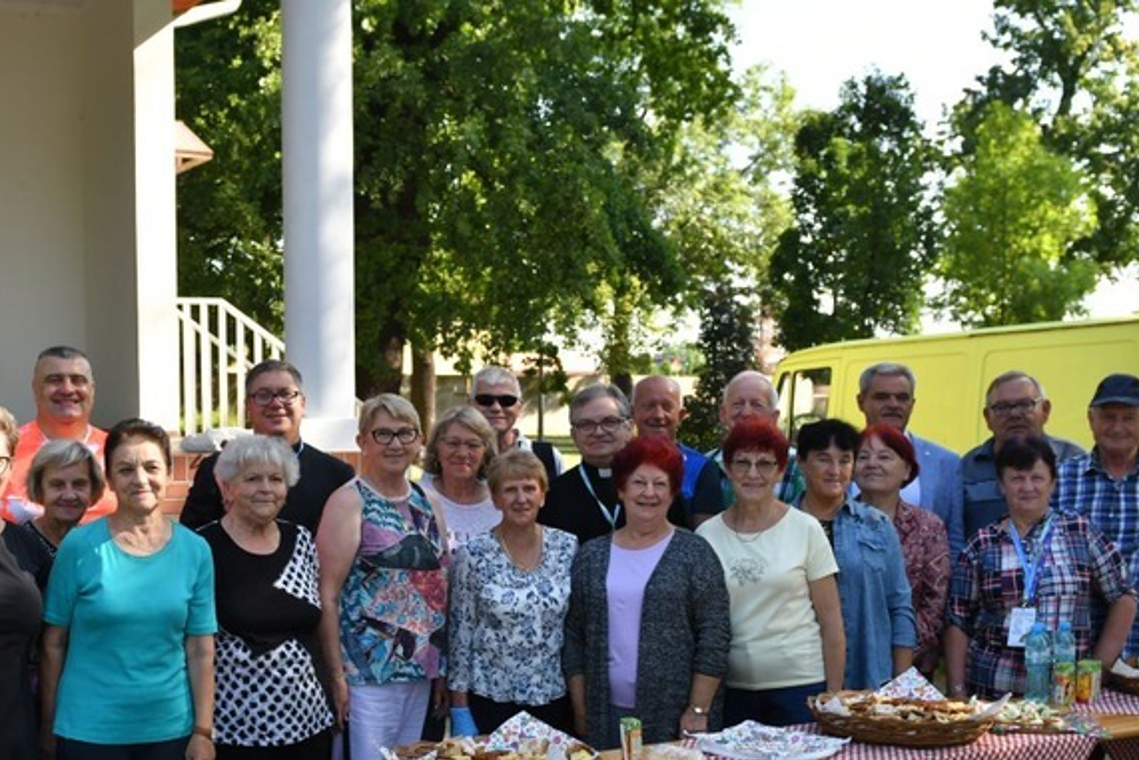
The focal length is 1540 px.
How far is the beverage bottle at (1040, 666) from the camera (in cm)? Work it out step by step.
Edge pixels: (1039, 621), (1037, 700)
Actual span ≈ 26.1 cm
Span in the image = √((1039 − 1037)² + (700 − 621)²) = 79 px
Distance = focal length × actual span ÷ span in the image = 1540 × 26.1 ÷ 79 = 508.8 cm
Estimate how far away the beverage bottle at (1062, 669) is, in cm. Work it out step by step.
Edge pixels: (1065, 621), (1061, 708)
Actual span ≈ 28.2 cm
Span in the image = √((1065 − 1061)² + (708 − 621)²) = 87 px
Distance = focal length × actual span ÷ span in the image = 1540 × 28.2 ÷ 87 = 499.2 cm
